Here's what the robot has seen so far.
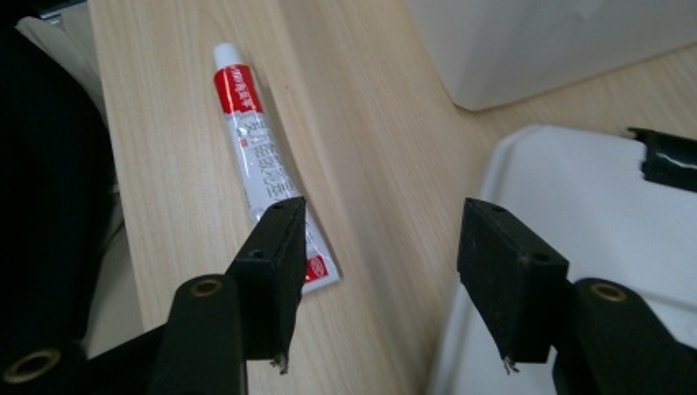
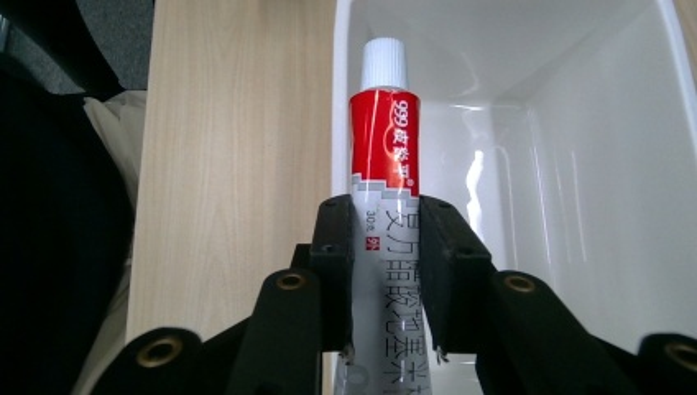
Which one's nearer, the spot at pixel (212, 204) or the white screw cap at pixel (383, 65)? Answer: the white screw cap at pixel (383, 65)
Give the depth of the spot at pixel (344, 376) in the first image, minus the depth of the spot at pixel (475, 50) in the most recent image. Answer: -9.7cm
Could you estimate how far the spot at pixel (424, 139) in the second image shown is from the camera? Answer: 30.6cm
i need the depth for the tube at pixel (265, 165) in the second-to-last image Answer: 16.7cm
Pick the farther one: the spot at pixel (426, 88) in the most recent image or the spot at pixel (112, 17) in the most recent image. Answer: the spot at pixel (112, 17) in the most recent image
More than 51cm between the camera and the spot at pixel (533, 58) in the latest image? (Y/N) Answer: N
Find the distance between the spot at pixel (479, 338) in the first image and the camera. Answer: 13.6cm
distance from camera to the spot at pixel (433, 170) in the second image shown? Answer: 30.0cm
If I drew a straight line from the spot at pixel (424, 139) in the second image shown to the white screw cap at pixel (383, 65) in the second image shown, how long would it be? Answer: 21.5cm
